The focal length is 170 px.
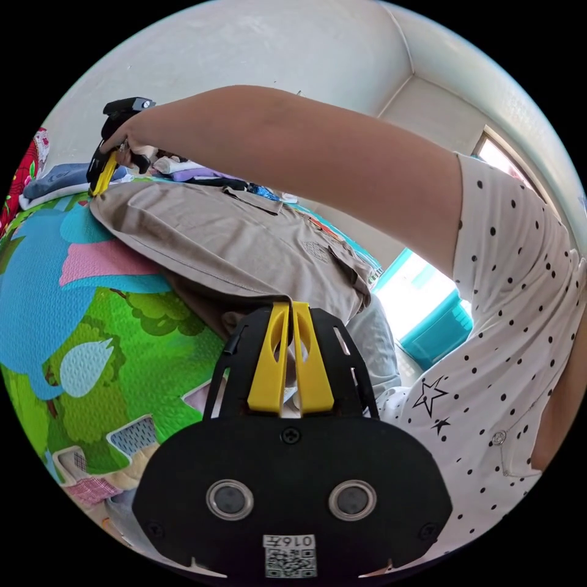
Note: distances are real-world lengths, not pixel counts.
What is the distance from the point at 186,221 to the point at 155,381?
1.205 ft

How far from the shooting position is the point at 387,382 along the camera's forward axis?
54.7cm

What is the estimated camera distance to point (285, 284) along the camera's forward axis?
1.104 feet

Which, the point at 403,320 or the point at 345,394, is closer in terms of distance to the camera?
the point at 345,394

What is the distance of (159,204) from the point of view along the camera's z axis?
0.338 metres

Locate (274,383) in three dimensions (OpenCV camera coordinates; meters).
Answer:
(-0.009, 0.036, 0.069)

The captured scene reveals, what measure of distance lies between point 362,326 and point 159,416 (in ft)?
2.273

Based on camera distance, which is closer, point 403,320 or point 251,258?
point 251,258

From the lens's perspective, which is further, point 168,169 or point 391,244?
point 391,244

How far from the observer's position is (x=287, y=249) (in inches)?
16.70

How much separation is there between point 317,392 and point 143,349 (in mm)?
185

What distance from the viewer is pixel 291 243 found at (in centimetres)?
47.0

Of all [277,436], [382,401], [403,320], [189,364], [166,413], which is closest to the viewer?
[277,436]

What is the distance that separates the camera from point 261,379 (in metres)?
0.070

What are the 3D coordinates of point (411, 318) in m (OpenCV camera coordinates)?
(1.757, 0.282, 2.218)

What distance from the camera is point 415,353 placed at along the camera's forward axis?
2.199 metres

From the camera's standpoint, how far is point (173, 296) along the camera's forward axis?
199 mm

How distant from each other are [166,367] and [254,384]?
0.466 feet

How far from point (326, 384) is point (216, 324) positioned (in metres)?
0.182

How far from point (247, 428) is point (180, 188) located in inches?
29.82

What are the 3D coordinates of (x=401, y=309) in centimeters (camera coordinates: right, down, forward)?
(159.8, 15.3, 228.1)

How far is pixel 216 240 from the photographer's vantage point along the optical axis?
1.082ft

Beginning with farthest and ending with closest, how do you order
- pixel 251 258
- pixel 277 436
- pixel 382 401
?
pixel 382 401 > pixel 251 258 > pixel 277 436
